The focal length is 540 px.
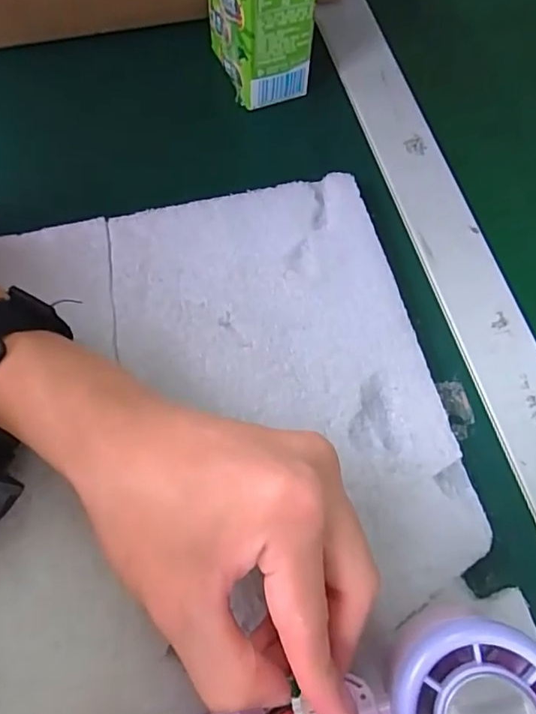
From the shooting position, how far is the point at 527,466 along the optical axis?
25.8 centimetres

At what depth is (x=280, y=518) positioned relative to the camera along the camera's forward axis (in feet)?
0.527

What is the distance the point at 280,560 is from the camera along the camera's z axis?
0.163m

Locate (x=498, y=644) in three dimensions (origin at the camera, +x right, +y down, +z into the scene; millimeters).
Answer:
(73, 90, 172)

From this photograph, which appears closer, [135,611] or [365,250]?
[135,611]

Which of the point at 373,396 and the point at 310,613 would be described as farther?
the point at 373,396

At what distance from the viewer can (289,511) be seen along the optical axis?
161mm

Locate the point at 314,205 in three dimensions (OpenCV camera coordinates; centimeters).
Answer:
(2.7, -8.7, 29.9)

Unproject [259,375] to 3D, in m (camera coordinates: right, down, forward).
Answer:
(-0.004, 0.008, 0.261)

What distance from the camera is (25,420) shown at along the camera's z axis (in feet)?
0.635

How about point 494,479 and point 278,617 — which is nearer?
point 278,617

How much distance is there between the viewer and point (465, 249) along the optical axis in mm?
304

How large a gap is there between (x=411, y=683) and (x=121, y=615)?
117 mm

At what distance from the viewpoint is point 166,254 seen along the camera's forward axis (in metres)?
0.285

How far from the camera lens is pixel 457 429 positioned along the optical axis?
0.867 feet

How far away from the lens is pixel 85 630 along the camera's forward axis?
0.731 feet

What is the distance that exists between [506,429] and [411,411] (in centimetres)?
5.1

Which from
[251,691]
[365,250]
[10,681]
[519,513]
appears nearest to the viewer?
[251,691]

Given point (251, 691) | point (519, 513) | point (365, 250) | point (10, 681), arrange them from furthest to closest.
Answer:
point (365, 250), point (519, 513), point (10, 681), point (251, 691)

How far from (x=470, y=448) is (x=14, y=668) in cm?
21.6

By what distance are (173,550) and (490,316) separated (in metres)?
0.207

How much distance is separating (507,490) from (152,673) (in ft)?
0.572

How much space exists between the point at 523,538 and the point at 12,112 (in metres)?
0.375
